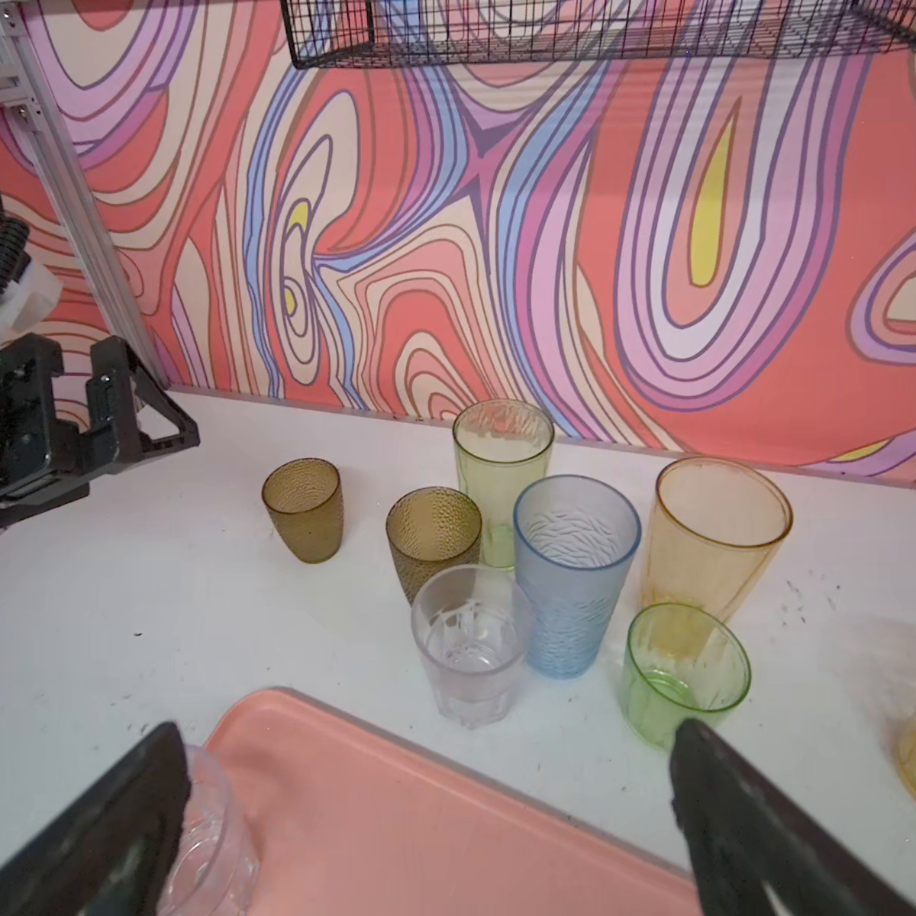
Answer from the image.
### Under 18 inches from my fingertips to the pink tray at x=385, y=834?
Yes

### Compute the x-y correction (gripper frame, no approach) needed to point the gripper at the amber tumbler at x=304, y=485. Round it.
4 inches to the left / 6 inches down

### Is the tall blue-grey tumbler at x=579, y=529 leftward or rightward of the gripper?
Right

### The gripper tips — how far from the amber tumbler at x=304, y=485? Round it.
Approximately 16 inches

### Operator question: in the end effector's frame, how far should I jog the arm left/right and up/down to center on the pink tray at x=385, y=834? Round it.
1 inch to the left / 11 inches down

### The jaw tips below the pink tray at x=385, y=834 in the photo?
No

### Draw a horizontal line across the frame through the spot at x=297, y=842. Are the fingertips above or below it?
Above

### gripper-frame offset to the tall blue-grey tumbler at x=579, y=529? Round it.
5 inches to the right / 5 inches down / 10 inches forward

